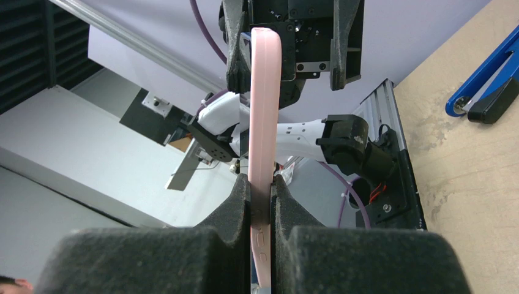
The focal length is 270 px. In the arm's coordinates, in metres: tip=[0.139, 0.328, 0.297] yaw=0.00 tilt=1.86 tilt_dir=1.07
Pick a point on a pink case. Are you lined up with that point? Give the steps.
Pink case: at (265, 79)
Where the gripper would land if lowered vertically: below the image
Error right in the image ≈ 0.049 m
Error up in the image ≈ -0.036 m, ignoring height (the point only appears above the landing spot because of the viewpoint)
Image right, in the arm's axes = (cos(yaw), sin(yaw)) = (cos(0.00), sin(0.00)) = (1.000, 0.000)
Image up, in the arm's axes = (-sin(yaw), cos(yaw)) = (0.000, 1.000)
Move = error right × image right + error up × image up = 0.049 × (1.000, 0.000) + (-0.036) × (0.000, 1.000) = (0.049, -0.036) m
Target = tip + move = (0.139, 0.328) + (0.049, -0.036) = (0.188, 0.292) m
Length of the move = √(0.049² + (-0.036)²) = 0.061 m
Lined up (within 0.02 m)? 0.061 ≥ 0.02, so no
